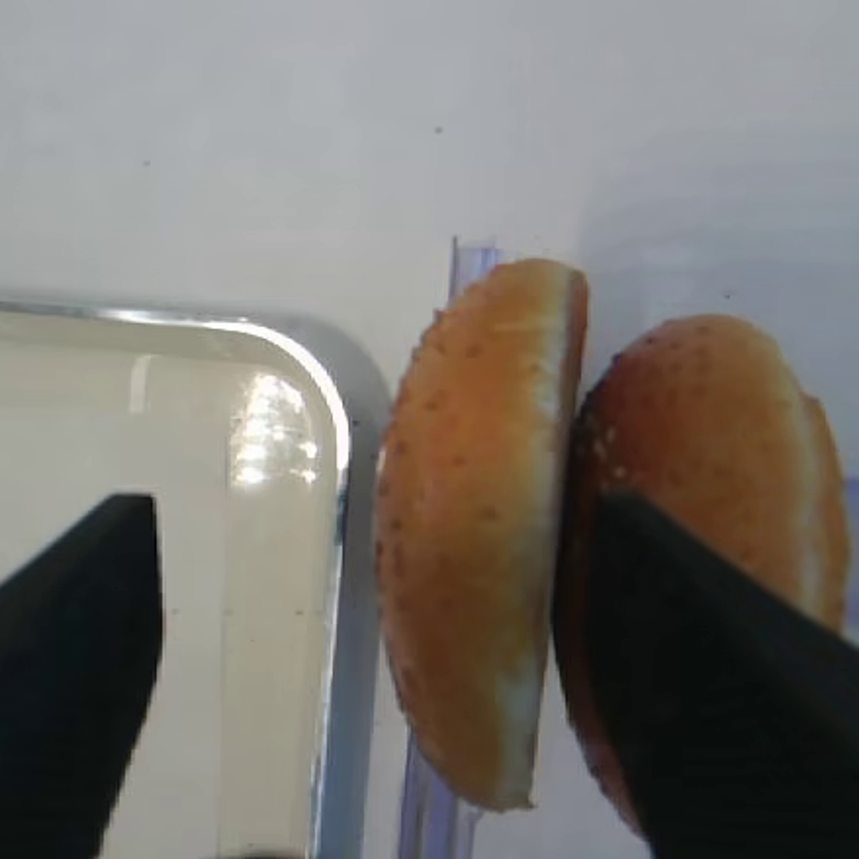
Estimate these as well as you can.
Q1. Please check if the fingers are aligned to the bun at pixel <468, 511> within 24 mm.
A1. yes

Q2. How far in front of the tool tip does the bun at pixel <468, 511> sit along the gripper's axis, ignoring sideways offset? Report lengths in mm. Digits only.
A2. 7

